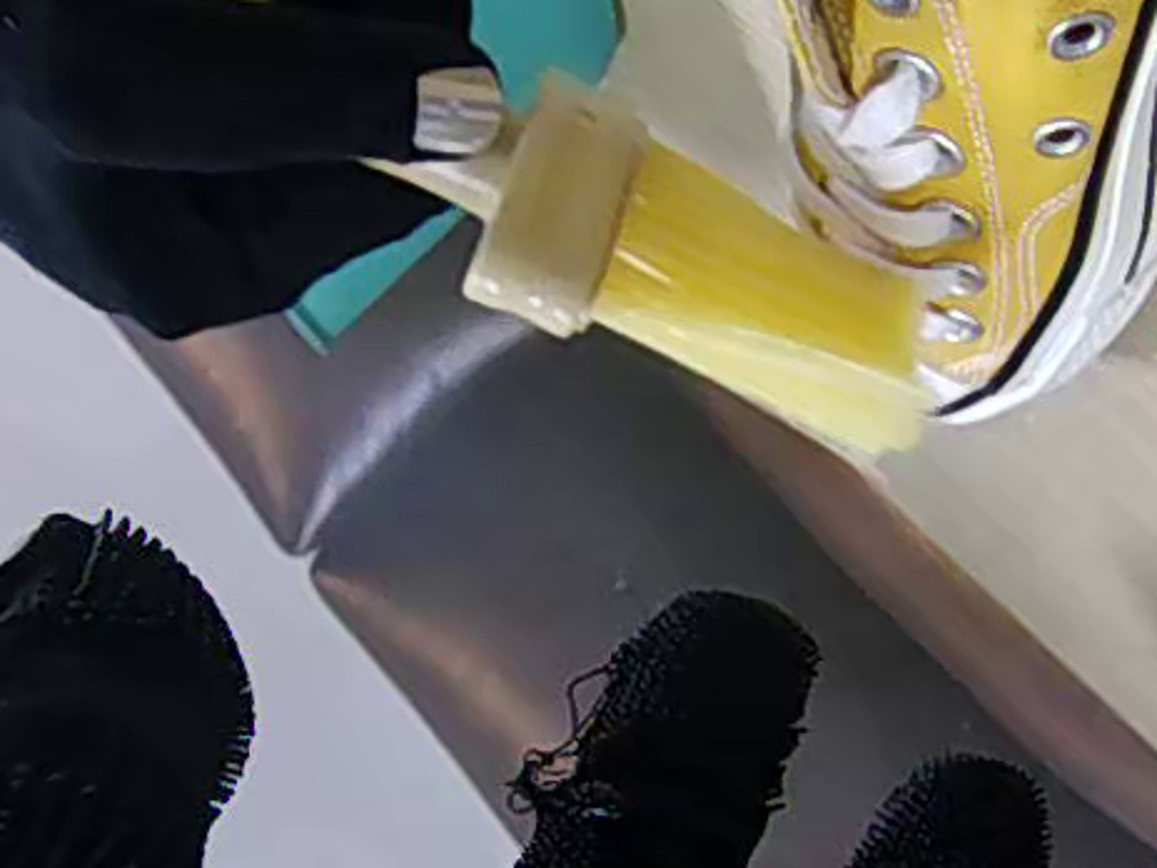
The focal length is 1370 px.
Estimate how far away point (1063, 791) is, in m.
0.560
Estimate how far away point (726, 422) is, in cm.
65.2
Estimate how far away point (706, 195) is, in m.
0.232
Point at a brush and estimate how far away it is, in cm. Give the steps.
Position in the image: (632, 248)
Edge pixels: (465, 158), (925, 409)
Size in the image = sqrt((925 - 465)^2 + (409 - 158)^2) = 524 px
Physical size ≈ 8.9 cm
Distance = focal length * physical size / size in the image = 1370 * 8.9 / 524 = 23.3 cm
